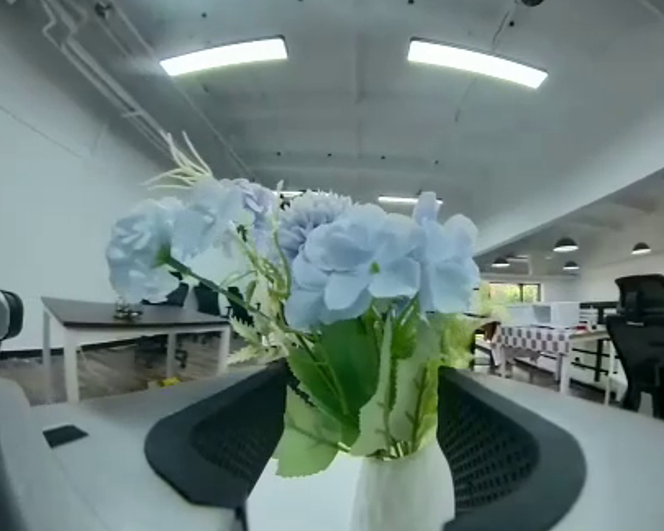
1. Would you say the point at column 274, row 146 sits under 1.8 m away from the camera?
no
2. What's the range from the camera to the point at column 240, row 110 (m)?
3.4 m
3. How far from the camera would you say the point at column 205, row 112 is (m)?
3.4 m
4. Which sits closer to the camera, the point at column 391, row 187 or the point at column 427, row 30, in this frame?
the point at column 427, row 30
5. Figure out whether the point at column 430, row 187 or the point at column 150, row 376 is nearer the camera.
the point at column 150, row 376
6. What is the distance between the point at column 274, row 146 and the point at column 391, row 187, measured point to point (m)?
2.8 m
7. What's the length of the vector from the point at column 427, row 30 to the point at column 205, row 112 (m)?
3.5 m
